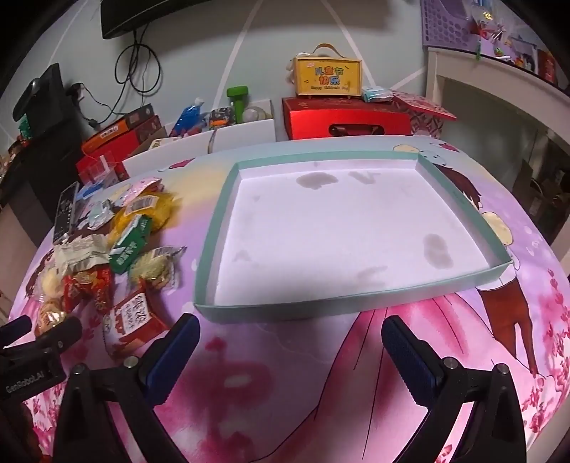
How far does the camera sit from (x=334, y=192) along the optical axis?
0.266 m

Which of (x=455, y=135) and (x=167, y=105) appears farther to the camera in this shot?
(x=455, y=135)

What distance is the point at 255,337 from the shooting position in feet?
0.513

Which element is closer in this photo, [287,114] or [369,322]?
[369,322]

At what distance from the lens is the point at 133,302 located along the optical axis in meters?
0.156

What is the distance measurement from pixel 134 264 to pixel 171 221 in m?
0.087

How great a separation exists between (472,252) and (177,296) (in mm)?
310

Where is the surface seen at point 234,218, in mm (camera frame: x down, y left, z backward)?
(-38, 63, -249)

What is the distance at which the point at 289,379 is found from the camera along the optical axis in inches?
5.22

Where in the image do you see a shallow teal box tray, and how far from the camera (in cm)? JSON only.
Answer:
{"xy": [285, 306], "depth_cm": 14.7}

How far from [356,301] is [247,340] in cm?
8.6

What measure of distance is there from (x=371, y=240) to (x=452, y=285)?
0.297ft

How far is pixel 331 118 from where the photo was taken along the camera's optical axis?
0.449 m

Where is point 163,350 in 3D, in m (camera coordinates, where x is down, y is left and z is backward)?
(0.040, 0.050, -0.071)

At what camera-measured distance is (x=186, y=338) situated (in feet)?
0.289

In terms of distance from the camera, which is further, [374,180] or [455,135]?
[455,135]

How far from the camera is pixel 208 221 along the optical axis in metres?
0.255

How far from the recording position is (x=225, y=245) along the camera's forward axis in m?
0.221
